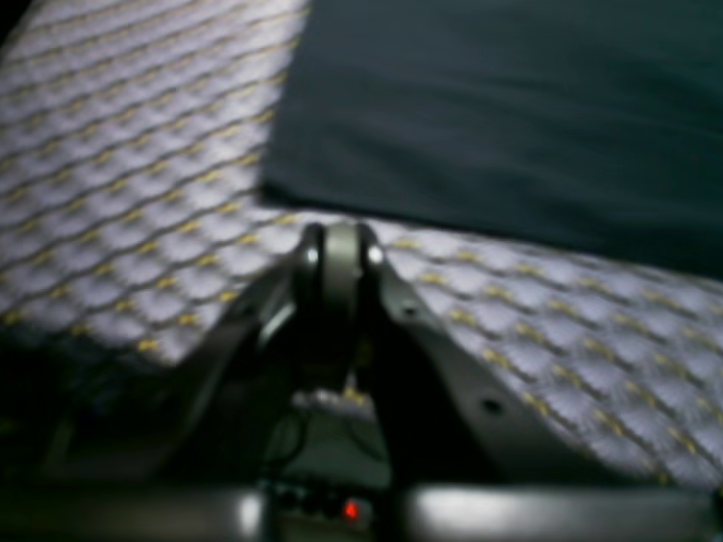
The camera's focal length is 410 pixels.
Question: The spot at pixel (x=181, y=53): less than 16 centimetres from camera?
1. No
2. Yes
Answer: 1

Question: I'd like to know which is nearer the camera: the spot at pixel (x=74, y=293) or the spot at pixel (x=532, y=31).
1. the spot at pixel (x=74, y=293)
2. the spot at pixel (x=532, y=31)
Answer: 1

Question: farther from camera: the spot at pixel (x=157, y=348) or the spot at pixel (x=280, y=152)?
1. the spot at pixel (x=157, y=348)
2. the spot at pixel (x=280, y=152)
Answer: 2

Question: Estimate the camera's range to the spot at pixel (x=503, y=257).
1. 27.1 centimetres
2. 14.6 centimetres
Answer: 1

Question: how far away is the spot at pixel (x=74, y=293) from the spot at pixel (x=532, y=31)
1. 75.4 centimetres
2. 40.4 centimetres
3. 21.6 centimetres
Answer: 2

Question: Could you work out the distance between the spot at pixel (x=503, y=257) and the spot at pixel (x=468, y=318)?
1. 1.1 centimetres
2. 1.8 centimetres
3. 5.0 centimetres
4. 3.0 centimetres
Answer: 3

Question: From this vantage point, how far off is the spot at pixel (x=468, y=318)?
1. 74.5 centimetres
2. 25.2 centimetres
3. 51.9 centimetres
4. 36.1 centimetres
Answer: 2

